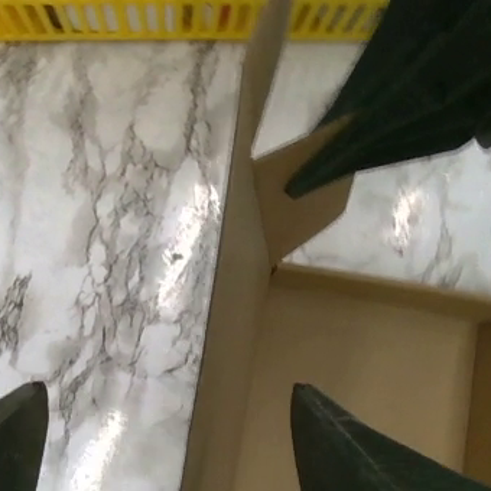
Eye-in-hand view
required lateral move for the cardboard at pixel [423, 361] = right
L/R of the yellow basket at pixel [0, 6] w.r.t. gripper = left
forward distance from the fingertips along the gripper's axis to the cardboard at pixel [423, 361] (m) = 0.186
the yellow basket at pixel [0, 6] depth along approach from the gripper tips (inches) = 14.4
